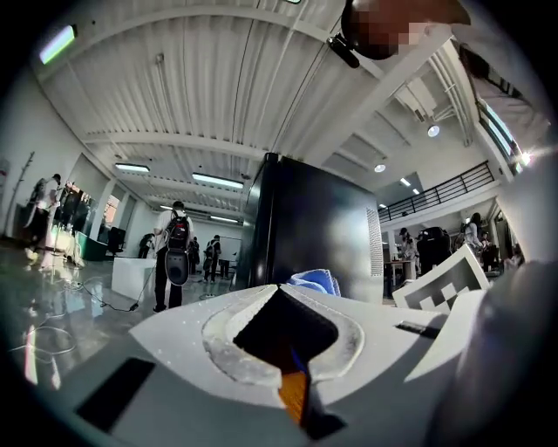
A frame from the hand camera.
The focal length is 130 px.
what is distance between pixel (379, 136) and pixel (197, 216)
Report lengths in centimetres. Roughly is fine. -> 610
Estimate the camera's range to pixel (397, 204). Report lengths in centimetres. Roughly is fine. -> 459
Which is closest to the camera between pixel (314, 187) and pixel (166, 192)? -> pixel (314, 187)
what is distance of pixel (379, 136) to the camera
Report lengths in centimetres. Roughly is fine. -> 224
